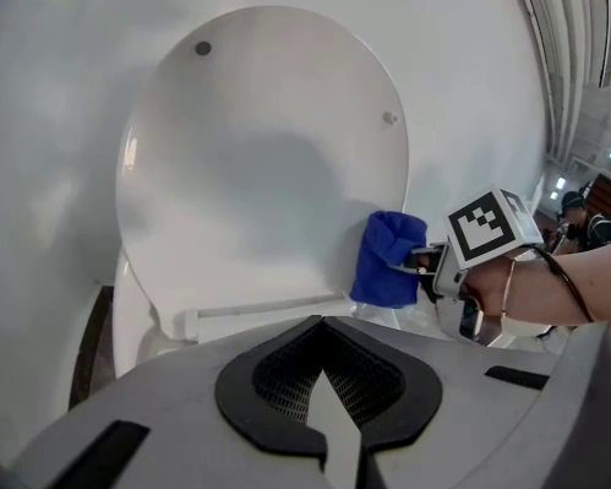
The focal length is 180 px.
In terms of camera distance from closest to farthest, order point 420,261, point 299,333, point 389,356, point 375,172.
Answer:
point 389,356
point 299,333
point 420,261
point 375,172

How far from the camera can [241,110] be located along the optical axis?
16.9 cm

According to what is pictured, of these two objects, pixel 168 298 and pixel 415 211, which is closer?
pixel 168 298

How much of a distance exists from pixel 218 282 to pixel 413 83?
0.840 metres

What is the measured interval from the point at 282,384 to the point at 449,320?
19.9 cm

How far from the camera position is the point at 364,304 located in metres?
0.314

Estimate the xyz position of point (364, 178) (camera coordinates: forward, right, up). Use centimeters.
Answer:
(26.3, 9.0, 10.1)

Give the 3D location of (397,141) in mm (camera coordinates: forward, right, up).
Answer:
(241, 142, 159)

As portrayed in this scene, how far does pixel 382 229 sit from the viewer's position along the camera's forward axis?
25.1 centimetres

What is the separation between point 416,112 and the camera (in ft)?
1.767

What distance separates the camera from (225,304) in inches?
9.87

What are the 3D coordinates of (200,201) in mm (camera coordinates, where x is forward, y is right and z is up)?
(201, -125, 49)

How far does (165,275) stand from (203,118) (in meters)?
0.185

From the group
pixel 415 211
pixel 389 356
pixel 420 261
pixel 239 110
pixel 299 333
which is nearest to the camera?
pixel 389 356

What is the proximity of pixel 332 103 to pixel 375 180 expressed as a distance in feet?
0.432

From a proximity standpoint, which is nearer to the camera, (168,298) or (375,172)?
(168,298)

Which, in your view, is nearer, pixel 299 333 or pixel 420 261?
pixel 299 333

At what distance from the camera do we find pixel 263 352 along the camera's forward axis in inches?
2.79

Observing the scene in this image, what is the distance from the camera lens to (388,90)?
0.206 meters

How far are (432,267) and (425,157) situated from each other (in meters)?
0.758

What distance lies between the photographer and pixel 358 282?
29.8cm

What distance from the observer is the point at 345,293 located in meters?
0.325

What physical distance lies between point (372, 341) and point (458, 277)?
0.142m
